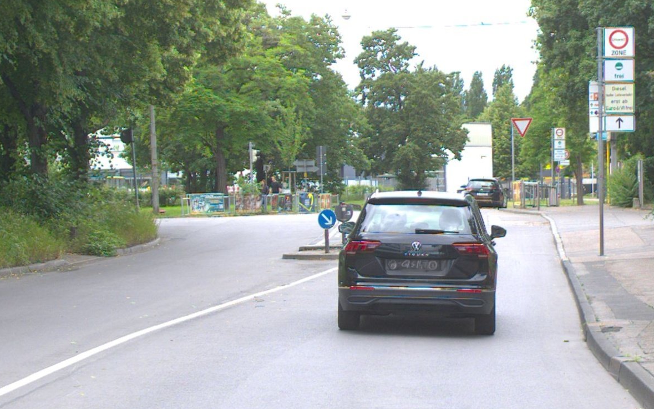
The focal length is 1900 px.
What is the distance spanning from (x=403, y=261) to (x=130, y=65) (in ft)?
96.2

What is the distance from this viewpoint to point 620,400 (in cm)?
1492

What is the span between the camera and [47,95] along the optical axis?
52556mm

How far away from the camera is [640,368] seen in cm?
1591

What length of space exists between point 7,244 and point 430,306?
15.7 metres

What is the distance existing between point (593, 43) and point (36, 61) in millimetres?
35489

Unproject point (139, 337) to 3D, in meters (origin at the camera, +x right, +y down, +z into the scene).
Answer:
(-1.95, 1.38, 19.77)

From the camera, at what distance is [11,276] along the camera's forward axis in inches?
1323

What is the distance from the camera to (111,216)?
46.2 meters

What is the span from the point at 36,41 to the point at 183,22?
1236 cm

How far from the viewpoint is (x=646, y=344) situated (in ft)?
61.5

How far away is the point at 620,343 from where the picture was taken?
19010 millimetres

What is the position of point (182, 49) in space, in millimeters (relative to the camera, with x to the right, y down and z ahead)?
(-4195, -4476, 55447)

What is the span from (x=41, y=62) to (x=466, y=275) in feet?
82.0

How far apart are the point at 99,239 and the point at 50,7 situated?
17.5ft

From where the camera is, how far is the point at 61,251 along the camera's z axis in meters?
37.4

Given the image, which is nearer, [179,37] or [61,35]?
[61,35]

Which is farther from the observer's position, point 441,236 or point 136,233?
point 136,233

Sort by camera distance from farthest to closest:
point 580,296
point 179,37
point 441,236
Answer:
1. point 179,37
2. point 580,296
3. point 441,236

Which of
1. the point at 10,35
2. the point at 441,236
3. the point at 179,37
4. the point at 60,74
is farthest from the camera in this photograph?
the point at 179,37

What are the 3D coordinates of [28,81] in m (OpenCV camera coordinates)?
(-7.02, -2.87, 44.80)

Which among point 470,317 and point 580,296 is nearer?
point 470,317

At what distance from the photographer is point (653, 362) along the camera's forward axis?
53.1 feet
